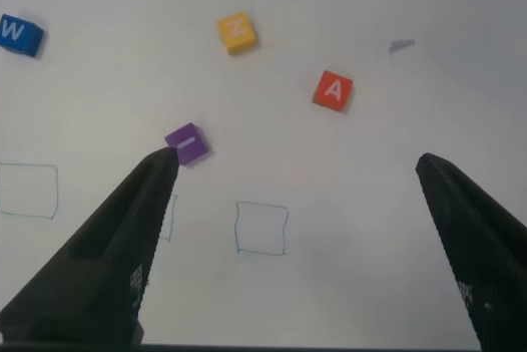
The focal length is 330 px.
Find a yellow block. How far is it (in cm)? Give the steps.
Location: (235, 32)
Opposite edges: (230, 15), (243, 50)
Span in pixels = √((243 − 230)² + (50 − 15)²) = 37 px
Actual span ≈ 3.5 cm
Distance from the camera = focal length × actual span ÷ span in pixels = 330 × 3.5 ÷ 37 = 31.2 cm
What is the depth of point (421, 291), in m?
0.32
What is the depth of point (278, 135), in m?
0.32
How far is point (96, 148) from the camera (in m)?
0.32
